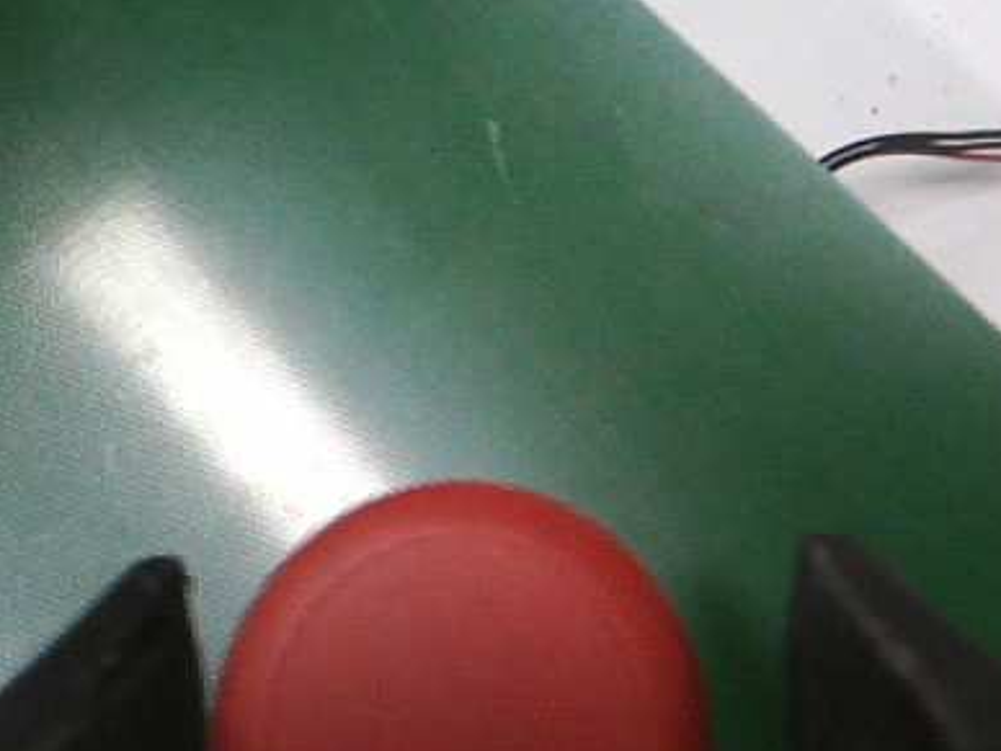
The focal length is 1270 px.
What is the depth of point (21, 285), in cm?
18.4
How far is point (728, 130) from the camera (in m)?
0.19
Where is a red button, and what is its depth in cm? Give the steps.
Location: (460, 713)
Edges: (215, 714), (703, 714)
Span in the image = 703 - 215 = 488 px
Physical span: about 4.2 cm
Distance = focal length * physical span / span in the image = 1270 * 4.2 / 488 = 10.9 cm
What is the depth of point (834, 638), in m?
0.10
